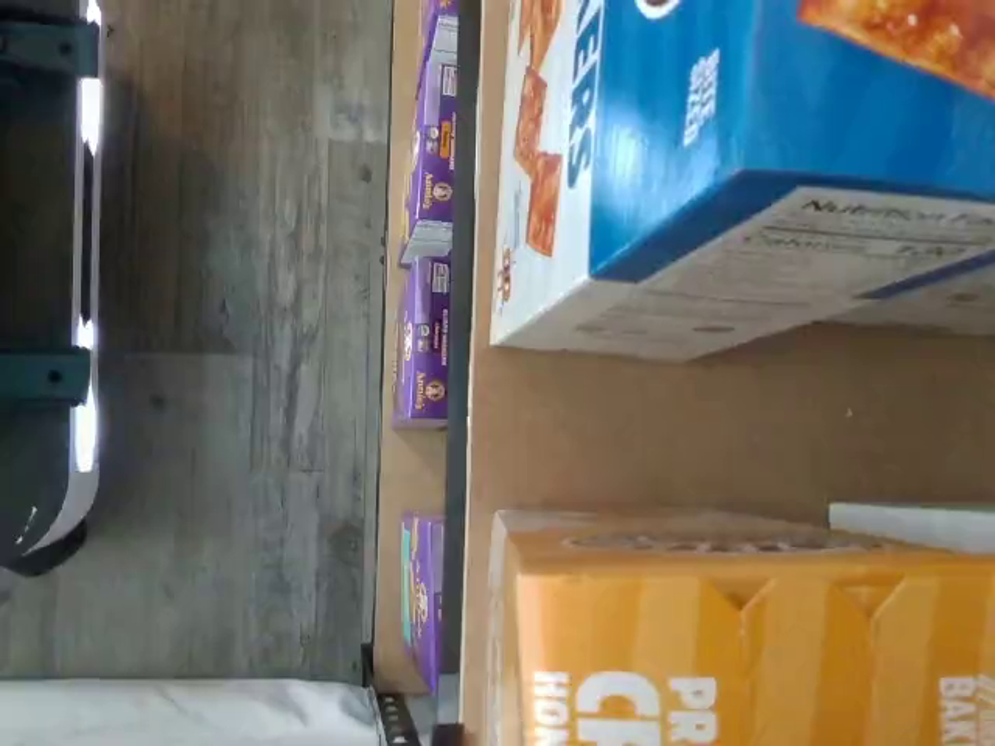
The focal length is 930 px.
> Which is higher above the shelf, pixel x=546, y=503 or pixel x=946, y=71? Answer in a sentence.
The one that's higher is pixel x=946, y=71.
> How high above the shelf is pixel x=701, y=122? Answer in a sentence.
Pixel x=701, y=122 is 19.5 centimetres above the shelf.
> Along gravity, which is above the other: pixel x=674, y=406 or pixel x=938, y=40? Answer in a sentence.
Of pixel x=674, y=406 and pixel x=938, y=40, pixel x=938, y=40 is higher.
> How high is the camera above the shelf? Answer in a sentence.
The lens's height over the shelf is 33.0 centimetres.
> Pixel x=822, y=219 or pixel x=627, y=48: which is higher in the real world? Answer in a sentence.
Of pixel x=822, y=219 and pixel x=627, y=48, pixel x=822, y=219 is higher.
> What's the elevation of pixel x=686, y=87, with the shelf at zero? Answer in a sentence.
Relative to the shelf, the height of pixel x=686, y=87 is 18.6 centimetres.
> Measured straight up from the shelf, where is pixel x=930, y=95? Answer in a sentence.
Pixel x=930, y=95 is 21.7 centimetres above the shelf.
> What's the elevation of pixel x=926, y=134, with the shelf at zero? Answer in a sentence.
Measured up from the shelf, pixel x=926, y=134 is at 21.6 centimetres.
